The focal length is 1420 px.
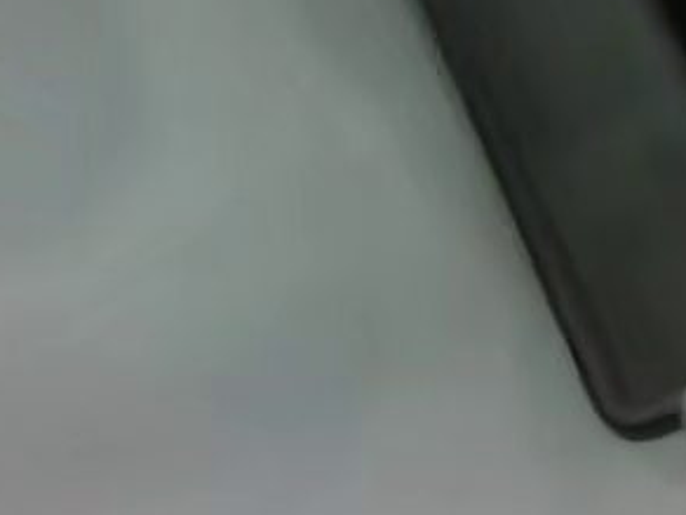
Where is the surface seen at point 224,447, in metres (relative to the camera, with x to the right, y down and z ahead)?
(-0.027, 0.043, 0.323)

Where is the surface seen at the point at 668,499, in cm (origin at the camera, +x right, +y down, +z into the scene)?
(6.7, 5.0, 29.6)

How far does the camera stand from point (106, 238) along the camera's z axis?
0.346 meters

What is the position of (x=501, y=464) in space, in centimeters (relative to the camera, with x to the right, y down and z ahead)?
(3.4, 4.4, 30.7)

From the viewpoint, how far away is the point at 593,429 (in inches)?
11.97

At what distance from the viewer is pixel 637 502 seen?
0.977ft

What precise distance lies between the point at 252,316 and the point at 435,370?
0.149ft

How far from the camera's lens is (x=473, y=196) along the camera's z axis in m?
0.326

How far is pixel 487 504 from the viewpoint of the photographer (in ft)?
1.001

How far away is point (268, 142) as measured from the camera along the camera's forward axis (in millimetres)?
343

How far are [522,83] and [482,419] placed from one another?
7.9 centimetres

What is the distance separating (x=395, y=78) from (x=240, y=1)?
0.154 ft

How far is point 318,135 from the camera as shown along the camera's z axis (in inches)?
13.40

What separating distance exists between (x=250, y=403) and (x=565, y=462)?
7.2 cm

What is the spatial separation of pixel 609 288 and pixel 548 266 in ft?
0.047

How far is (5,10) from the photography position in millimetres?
372

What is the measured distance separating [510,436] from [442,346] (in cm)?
2.5

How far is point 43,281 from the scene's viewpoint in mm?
346
